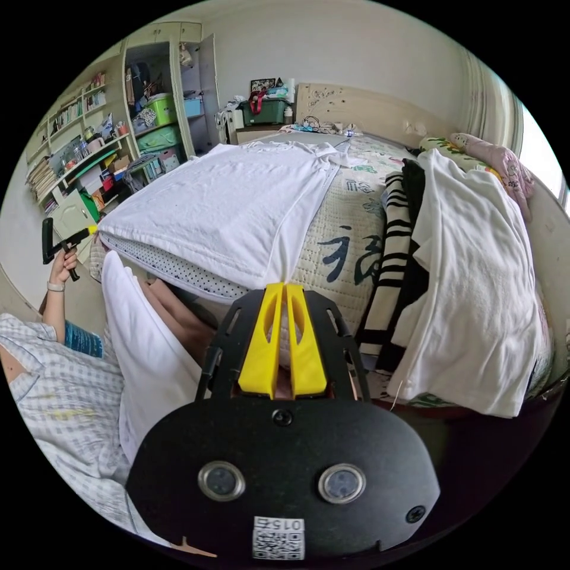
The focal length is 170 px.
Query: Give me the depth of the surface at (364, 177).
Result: Roughly 46.5cm from the viewpoint.
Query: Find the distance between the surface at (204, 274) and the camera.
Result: That's 25.8cm.
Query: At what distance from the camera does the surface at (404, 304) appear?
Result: 18.0cm, roughly.
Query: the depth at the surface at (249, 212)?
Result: Its depth is about 30.0cm.
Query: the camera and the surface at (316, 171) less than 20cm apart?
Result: No.
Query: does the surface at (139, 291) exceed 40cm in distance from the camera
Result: No.
